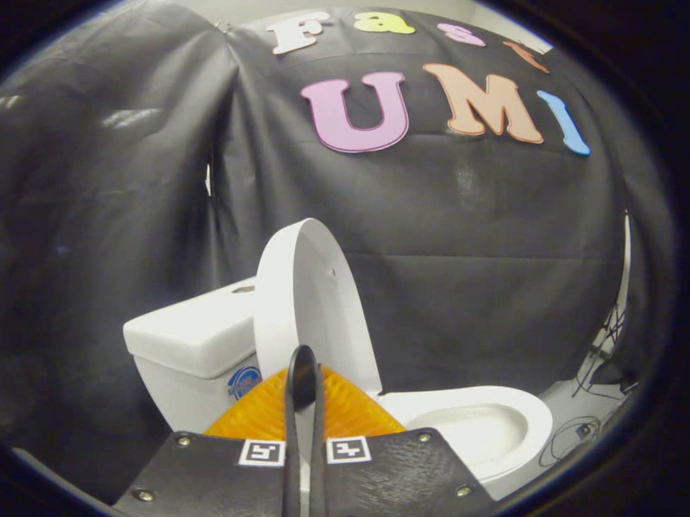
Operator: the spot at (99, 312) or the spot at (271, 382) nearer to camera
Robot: spot at (271, 382)
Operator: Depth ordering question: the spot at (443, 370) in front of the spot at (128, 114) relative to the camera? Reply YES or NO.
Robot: NO
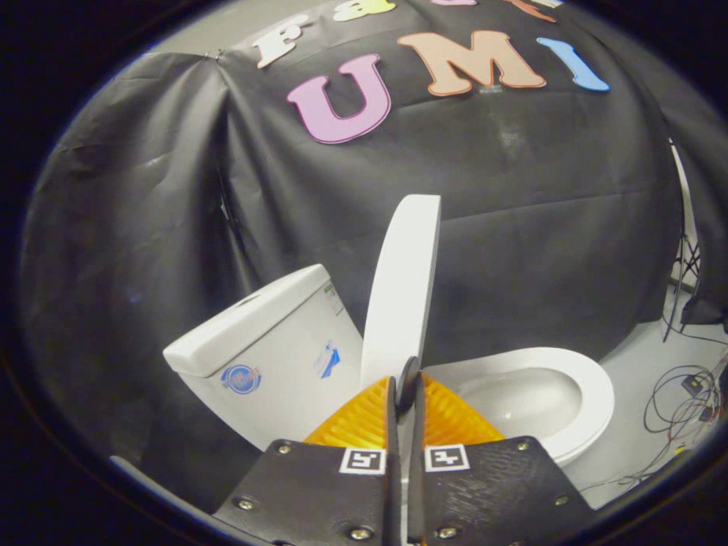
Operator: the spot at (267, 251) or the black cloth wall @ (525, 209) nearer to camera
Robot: black cloth wall @ (525, 209)
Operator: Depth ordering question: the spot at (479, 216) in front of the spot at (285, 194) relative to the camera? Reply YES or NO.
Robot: YES
